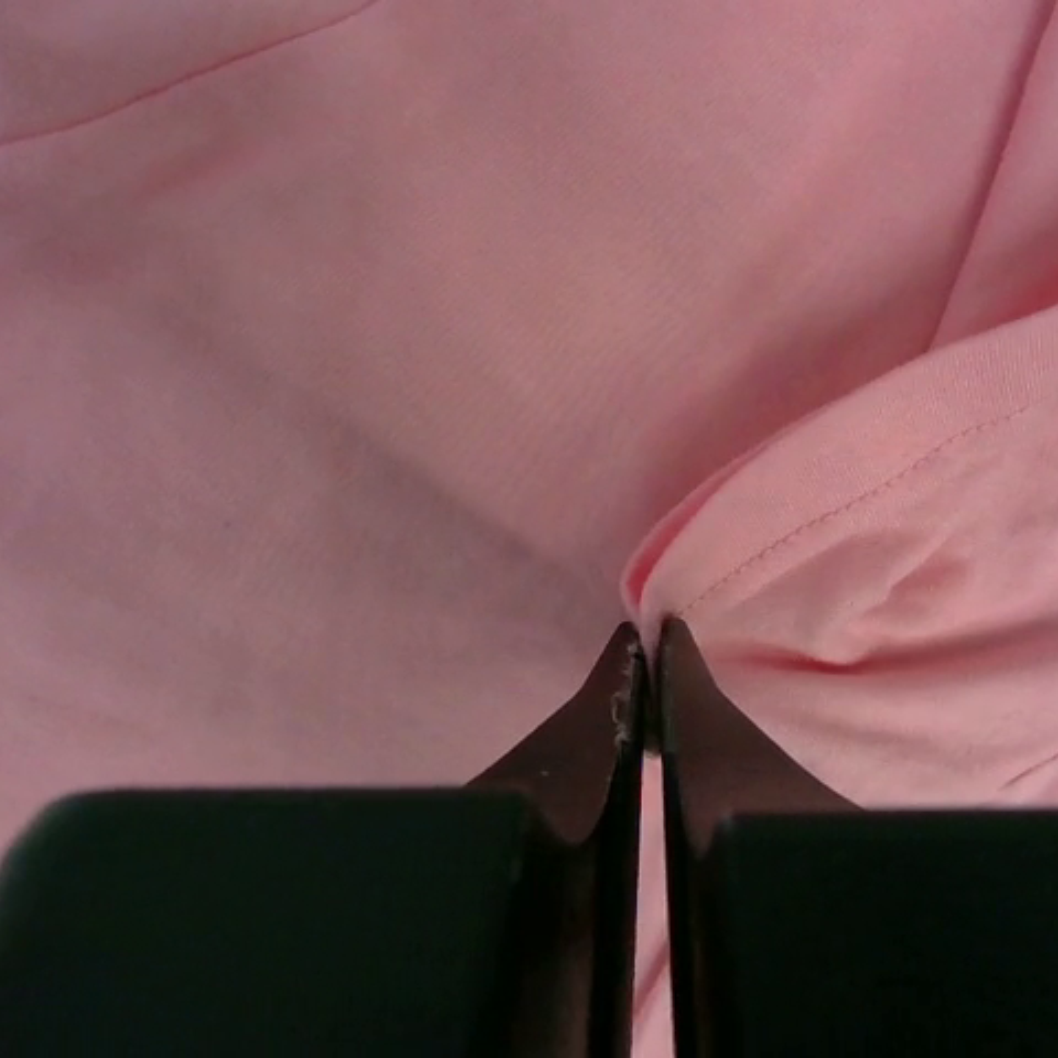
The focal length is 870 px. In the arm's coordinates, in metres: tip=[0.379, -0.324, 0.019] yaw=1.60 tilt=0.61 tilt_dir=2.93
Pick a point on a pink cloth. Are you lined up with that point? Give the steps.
Pink cloth: at (900, 336)
Spot straight below the gripper: (641, 628)
Offset right in the image ≈ 0.044 m
Offset up in the image ≈ 0.050 m
Image right, in the arm's axes = (cos(yaw), sin(yaw)) = (cos(1.60), sin(1.60)) = (-0.029, 1.000)
Image up, in the arm's axes = (-sin(yaw), cos(yaw)) = (-1.000, -0.029)
Move = offset right * image right + offset up * image up = 0.044 * (-0.029, 1.000) + 0.050 * (-1.000, -0.029) = (-0.051, 0.043) m
New position = tip + move = (0.379, -0.324) + (-0.051, 0.043) = (0.328, -0.281) m
Length of the move = sqrt((-0.051)^2 + 0.043^2) = 0.067 m
Lined up (within 0.02 m)? 0.067 >= 0.02, so no
